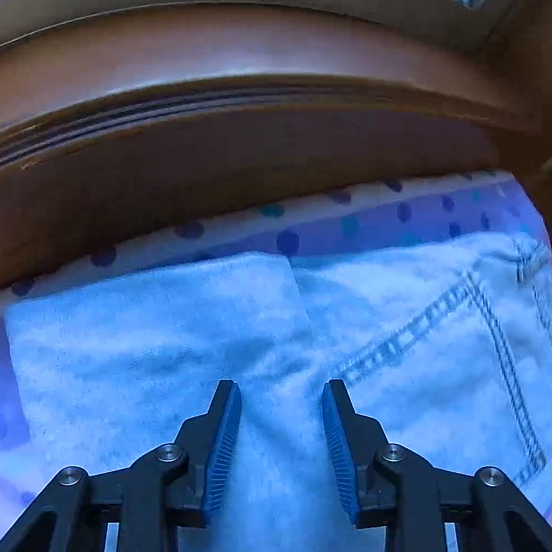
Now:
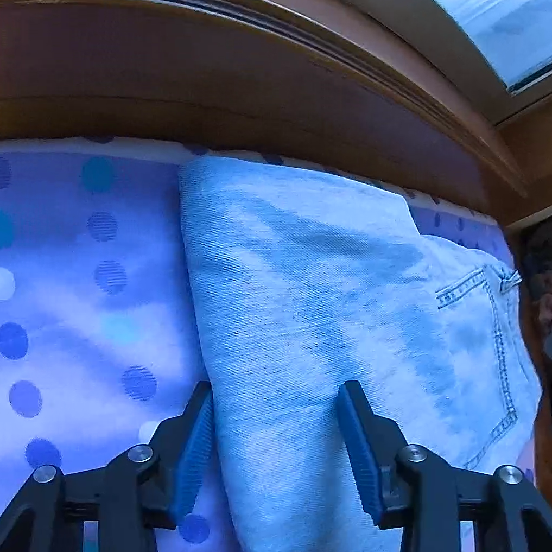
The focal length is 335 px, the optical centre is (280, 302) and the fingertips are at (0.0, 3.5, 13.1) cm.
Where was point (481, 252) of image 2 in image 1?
[477, 238]
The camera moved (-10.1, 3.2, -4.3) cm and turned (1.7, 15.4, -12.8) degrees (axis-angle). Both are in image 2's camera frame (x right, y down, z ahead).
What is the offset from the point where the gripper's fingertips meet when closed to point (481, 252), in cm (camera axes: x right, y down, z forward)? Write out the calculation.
In image 1: (477, 238)
Lens distortion: too large to triangulate
Depth ≈ 25.7 cm
Right of the camera ≈ 17.9 cm
Down from the camera ≈ -4.4 cm
From the fingertips = (right, down, depth) − fingertips = (17.9, -4.4, 25.7) − (0.0, 3.5, 13.1) = (17.9, -7.9, 12.6) cm
Between the fingers? no
